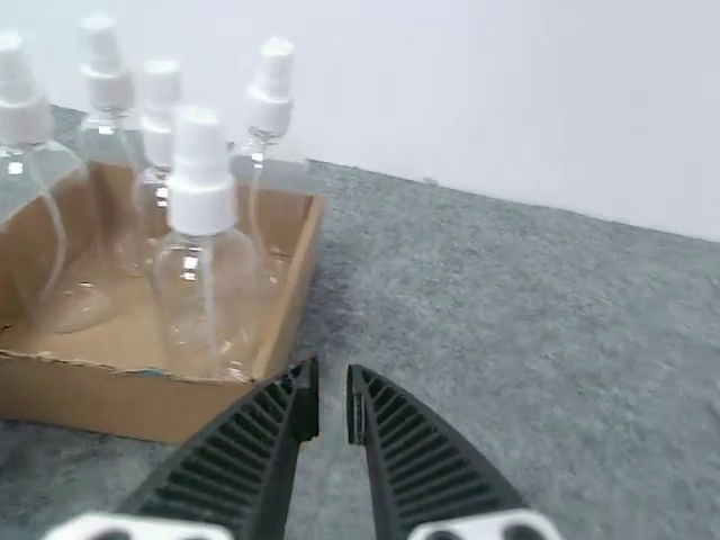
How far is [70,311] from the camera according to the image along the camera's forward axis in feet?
0.946

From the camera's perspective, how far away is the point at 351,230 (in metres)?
0.383

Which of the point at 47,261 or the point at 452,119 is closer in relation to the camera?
the point at 47,261

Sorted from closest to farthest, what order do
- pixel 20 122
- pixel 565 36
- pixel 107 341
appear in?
pixel 20 122 < pixel 107 341 < pixel 565 36

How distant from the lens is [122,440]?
23.9cm

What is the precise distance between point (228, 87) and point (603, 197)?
34.0cm

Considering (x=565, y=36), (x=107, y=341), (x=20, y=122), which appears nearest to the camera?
(x=20, y=122)

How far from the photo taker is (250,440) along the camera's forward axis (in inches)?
3.86

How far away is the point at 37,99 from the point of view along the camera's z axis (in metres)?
0.216

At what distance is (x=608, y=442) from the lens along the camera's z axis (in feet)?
0.865

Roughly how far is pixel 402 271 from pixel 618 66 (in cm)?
22.7

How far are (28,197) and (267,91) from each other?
5.14 inches

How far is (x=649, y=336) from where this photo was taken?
1.095 feet

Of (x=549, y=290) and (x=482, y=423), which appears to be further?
(x=549, y=290)

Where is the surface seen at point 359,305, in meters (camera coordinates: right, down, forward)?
(-0.007, 0.022, 0.320)

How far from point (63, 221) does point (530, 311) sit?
0.288 m

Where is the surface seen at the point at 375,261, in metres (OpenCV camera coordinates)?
(0.003, -0.007, 0.358)

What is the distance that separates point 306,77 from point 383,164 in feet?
0.323

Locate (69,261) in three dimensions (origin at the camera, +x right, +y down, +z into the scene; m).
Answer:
(-0.180, -0.006, 0.305)

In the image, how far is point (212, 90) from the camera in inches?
17.79

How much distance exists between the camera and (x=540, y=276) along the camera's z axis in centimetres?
36.8

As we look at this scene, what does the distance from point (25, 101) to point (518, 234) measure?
33.1 cm

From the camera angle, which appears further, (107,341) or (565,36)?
(565,36)
